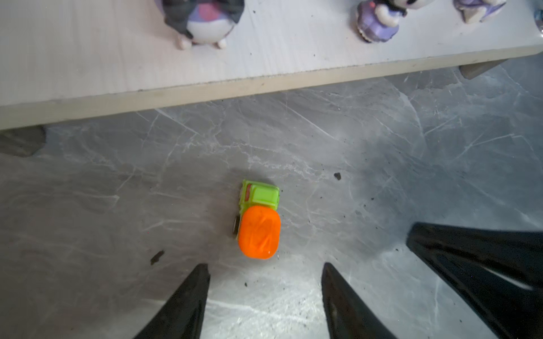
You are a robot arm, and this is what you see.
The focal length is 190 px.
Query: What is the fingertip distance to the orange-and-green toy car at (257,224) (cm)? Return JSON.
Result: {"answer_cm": 2.9}
